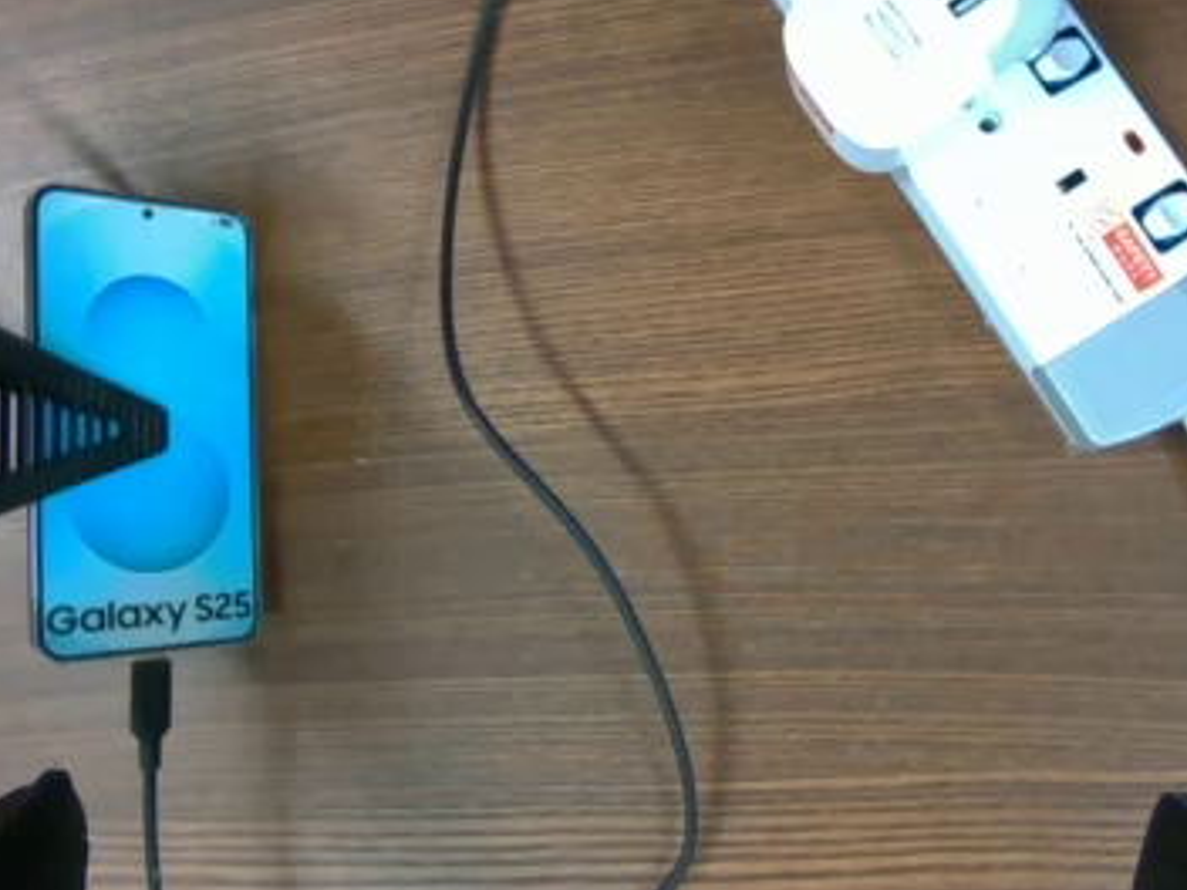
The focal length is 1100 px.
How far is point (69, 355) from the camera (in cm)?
33.8
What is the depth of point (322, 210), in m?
0.375
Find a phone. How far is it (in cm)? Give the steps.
Location: (143, 541)
Opposite edges: (140, 199), (146, 647)
Size in pixels = √((146 - 140)² + (647 - 199)²) = 448 px
Real size ≈ 14.4 cm
Distance from the camera = focal length × real size / size in pixels = 1100 × 14.4 / 448 = 35.4 cm
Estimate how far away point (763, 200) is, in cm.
34.8
